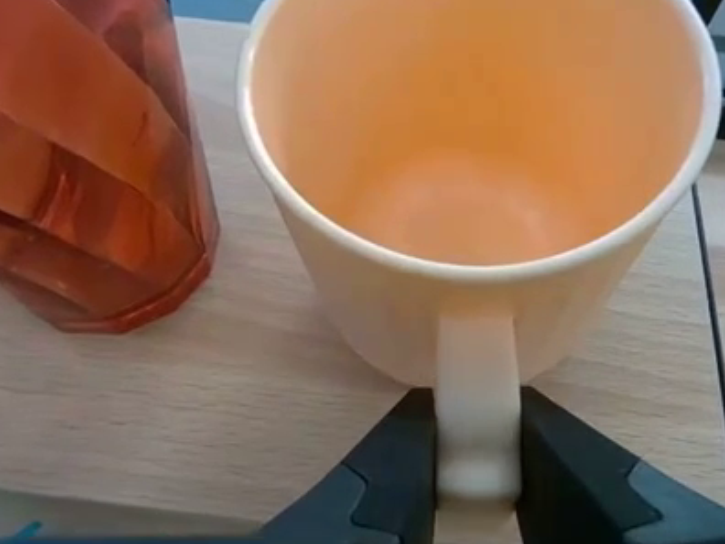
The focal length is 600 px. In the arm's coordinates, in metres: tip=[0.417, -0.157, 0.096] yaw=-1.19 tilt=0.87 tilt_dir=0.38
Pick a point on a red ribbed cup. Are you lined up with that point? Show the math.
Red ribbed cup: pixel (28, 147)
Spot straight below the gripper: (478, 410)
Gap right in the image ≈ -0.087 m
Gap up in the image ≈ 0.047 m
Image right, in the arm's axes = (cos(yaw), sin(yaw)) = (cos(-1.19), sin(-1.19)) = (0.372, -0.928)
Image up, in the arm's axes = (-sin(yaw), cos(yaw)) = (0.928, 0.372)
Move = gap right × image right + gap up × image up = -0.087 × (0.372, -0.928) + 0.047 × (0.928, 0.372) = (0.011, 0.098) m
Target = tip + move = (0.417, -0.157) + (0.011, 0.098) = (0.428, -0.059) m
Distance to move = √(0.011² + 0.098²) = 0.099 m
Lined up (within 0.02 m)? 0.099 ≥ 0.02, so no
